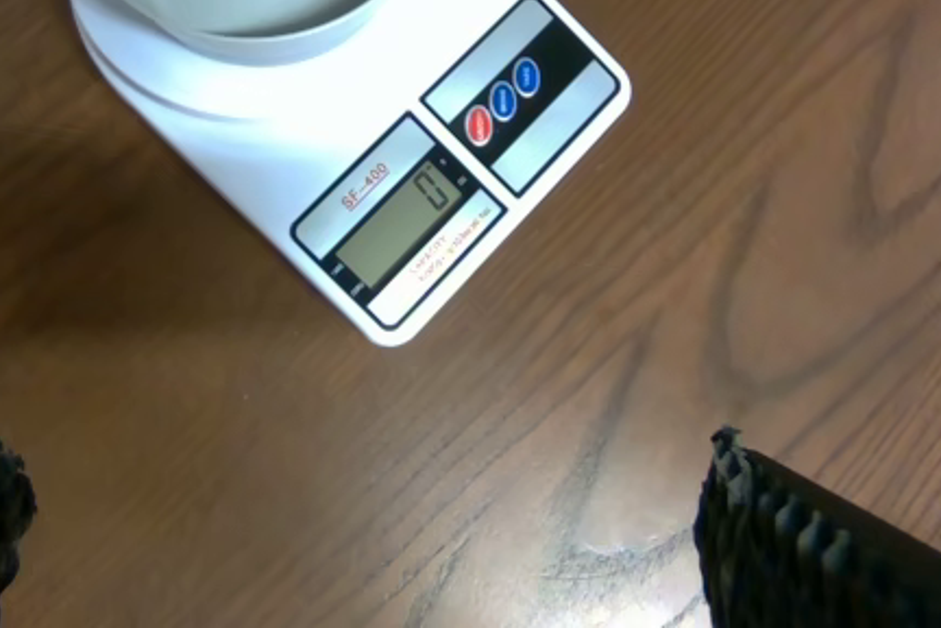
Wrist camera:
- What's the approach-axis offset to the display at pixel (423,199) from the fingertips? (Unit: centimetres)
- 18.1 centimetres.
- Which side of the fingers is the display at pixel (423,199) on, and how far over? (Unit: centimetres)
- Right 2.1 centimetres.
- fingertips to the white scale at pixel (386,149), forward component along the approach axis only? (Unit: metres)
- 0.190 metres.
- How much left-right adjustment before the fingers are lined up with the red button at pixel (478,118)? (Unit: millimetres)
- Right 43 millimetres.
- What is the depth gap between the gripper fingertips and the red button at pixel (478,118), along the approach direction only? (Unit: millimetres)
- 201 millimetres.
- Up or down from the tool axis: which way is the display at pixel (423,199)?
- Down.
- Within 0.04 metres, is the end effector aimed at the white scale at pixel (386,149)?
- Yes.
